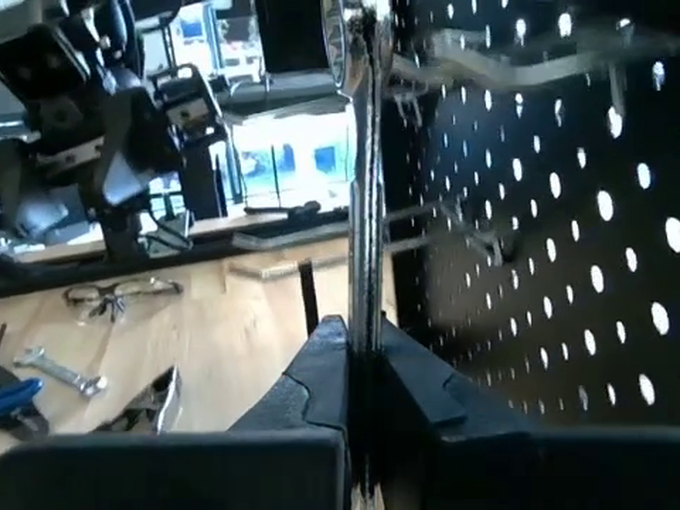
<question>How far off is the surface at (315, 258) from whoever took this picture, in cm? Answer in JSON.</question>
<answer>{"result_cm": 64.2}</answer>
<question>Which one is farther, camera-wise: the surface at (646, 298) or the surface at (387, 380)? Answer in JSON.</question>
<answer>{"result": "surface at (646, 298)"}</answer>
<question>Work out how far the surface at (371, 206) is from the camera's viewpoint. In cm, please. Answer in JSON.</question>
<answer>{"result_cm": 8.6}</answer>
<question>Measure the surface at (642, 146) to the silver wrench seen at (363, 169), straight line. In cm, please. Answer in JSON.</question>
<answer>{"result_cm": 8.9}</answer>
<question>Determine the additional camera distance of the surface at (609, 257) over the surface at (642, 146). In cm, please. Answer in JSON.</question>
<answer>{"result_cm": 2.1}</answer>
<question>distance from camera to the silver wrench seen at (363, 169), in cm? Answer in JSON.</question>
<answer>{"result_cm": 8.5}</answer>
